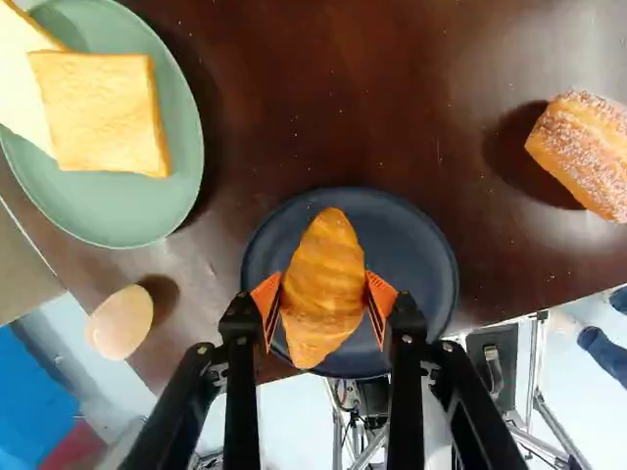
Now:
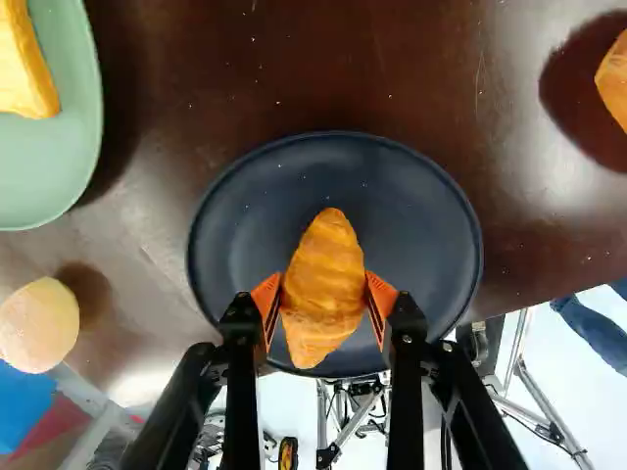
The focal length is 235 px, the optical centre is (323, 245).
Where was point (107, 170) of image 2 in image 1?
[194, 213]
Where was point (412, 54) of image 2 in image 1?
[394, 140]
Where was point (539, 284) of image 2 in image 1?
[514, 299]
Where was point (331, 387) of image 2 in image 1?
[347, 414]
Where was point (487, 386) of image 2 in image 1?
[507, 421]
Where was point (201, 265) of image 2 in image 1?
[250, 277]
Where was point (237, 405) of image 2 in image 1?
on the gripper
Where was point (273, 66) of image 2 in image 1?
[307, 149]
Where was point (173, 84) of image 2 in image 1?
[245, 160]
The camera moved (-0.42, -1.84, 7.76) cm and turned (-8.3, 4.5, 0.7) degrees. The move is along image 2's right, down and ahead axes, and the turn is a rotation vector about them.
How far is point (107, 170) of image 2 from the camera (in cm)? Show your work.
Match in image 1: (194, 213)
Lens distortion: too large to triangulate
Estimated depth ~ 18.4 cm
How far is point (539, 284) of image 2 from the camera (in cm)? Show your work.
Match in image 1: (514, 299)
Lens distortion: small
With the camera's turn undone = (514, 299) rotated by (8.3, -4.5, -0.7) degrees = (482, 260)
Shift in x = 482 - 539 = -57 px
Pixels from centre = 482 - 323 = 159 px
Depth = (focal length * move right - pixels from centre * move ahead) / shift = (235 * (-0.42) - 159 * 7.76) / (-57) = (-98.7 - 1233.84) / (-57) = -1332.54 / (-57) = 23.4 cm
